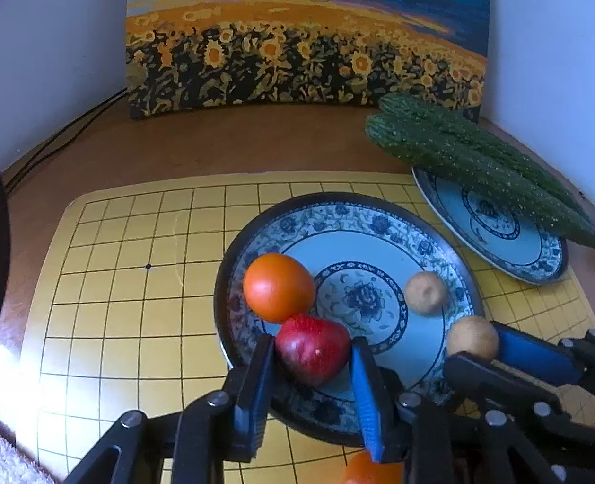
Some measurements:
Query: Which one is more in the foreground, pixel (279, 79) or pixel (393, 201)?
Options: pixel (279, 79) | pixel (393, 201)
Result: pixel (393, 201)
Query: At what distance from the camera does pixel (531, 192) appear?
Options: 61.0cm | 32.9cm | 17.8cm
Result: 17.8cm
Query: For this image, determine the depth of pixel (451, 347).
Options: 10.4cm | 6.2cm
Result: 10.4cm
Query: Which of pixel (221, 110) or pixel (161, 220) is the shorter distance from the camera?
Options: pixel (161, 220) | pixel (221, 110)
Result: pixel (161, 220)
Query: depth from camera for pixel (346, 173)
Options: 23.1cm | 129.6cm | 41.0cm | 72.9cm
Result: 23.1cm
